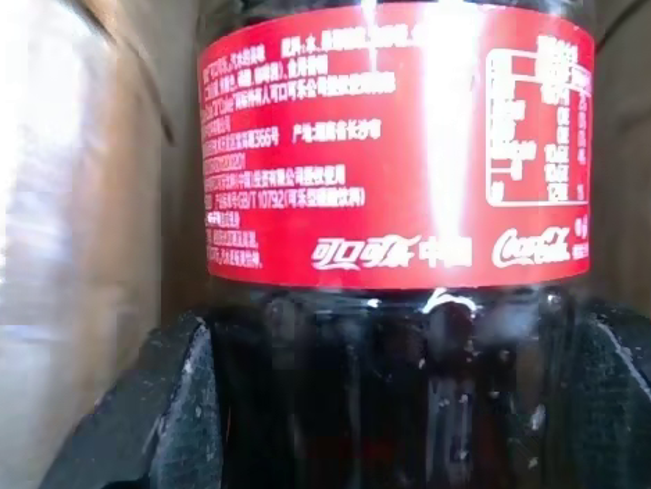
- the cola bottle near [394, 161] range from camera: 6.9 cm
- the point at [329, 46] depth: 7.1 cm
- camera-to-point at [537, 247] distance: 7.4 cm
- the point at [530, 163] depth: 7.3 cm
- camera-to-point at [229, 193] distance: 7.9 cm
- 3D distance between the point at [376, 409] and the cola bottle near [394, 161]: 3.2 cm
- the point at [310, 68] camera distance: 7.2 cm
- the point at [274, 110] camera depth: 7.4 cm
